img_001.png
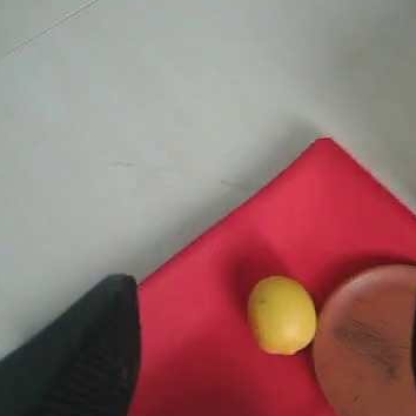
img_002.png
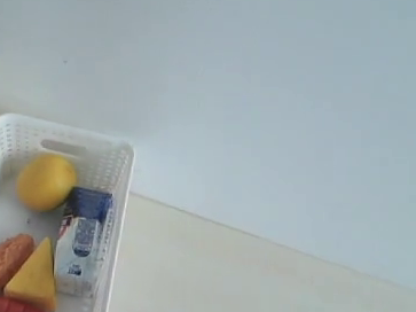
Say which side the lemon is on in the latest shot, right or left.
left
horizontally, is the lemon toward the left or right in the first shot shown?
right
